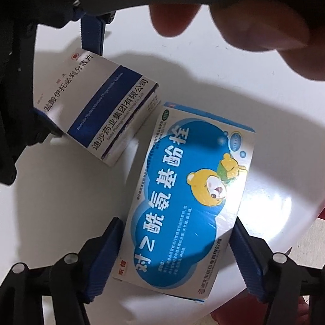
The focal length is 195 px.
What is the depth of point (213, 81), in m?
0.140
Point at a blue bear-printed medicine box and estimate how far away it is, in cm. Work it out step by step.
Location: (186, 198)
Endpoints: (135, 190), (236, 216)
Span in the image = sqrt((236 - 135)^2 + (216 - 190)^2) = 104 px
Real span: about 5.8 cm
Depth = focal length * real span / span in the image = 195 * 5.8 / 104 = 10.9 cm
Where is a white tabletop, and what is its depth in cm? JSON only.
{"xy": [288, 135], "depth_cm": 13.7}
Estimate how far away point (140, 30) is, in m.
0.145
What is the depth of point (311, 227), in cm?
65.3
